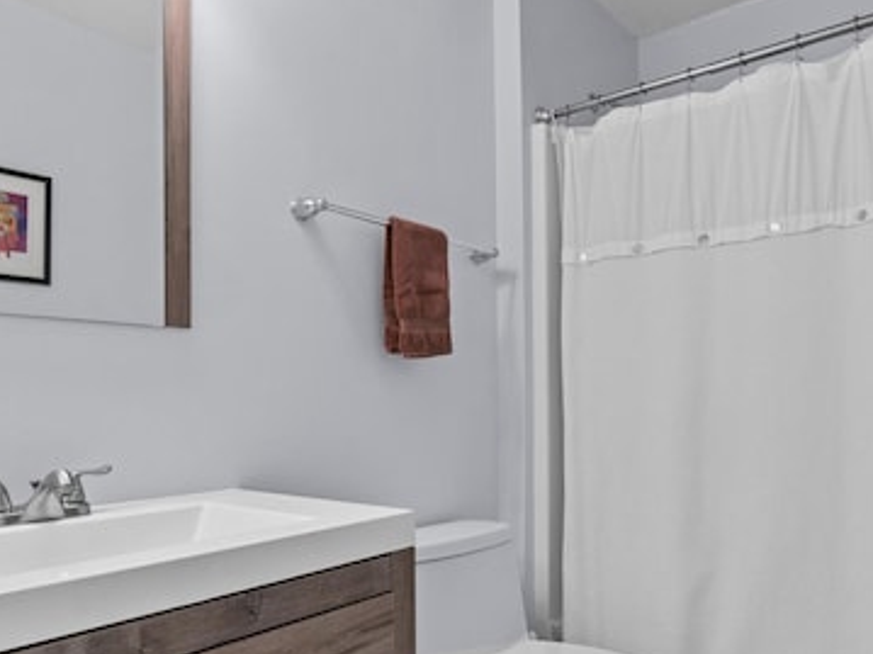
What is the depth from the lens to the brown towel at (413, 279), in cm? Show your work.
Edges: (414, 221), (417, 359)
Real span parallel to the image plane ~ 32.7 cm
Span in the image = sqrt((417 - 414)**2 + (359 - 221)**2) = 138 px
Focal length ~ 730 px
Distance = focal length * real span / span in the image = 730 * 32.7 / 138 = 173.0 cm
